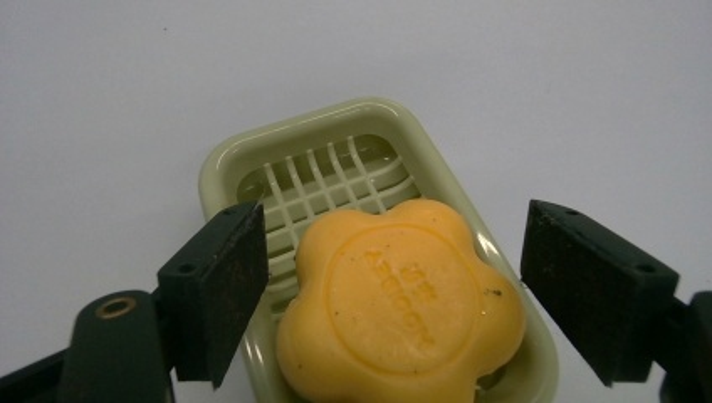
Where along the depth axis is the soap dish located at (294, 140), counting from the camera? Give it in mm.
141 millimeters.
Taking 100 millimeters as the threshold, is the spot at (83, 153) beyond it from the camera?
Yep.
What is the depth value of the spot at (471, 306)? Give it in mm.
89 millimeters.
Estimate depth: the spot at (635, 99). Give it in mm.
196 millimeters.
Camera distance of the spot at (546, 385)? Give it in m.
0.102 meters.
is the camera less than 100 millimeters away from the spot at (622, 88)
Nope.
